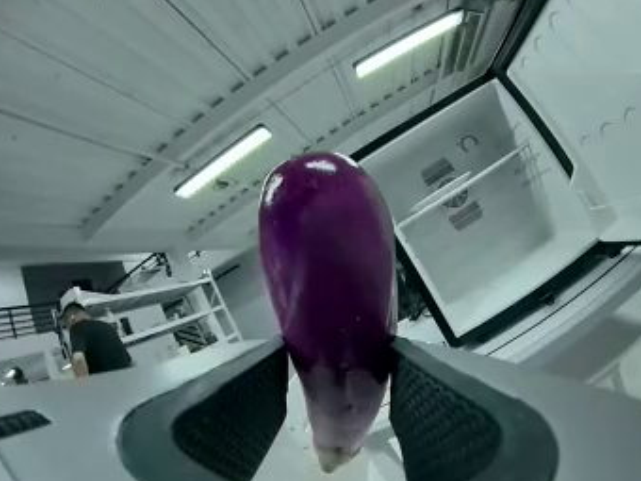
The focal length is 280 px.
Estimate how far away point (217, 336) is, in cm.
359.5
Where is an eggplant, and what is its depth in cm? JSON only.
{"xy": [325, 261], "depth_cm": 8.7}
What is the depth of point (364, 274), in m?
0.090
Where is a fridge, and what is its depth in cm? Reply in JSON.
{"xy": [485, 206], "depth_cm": 72.6}
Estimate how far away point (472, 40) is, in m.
3.006
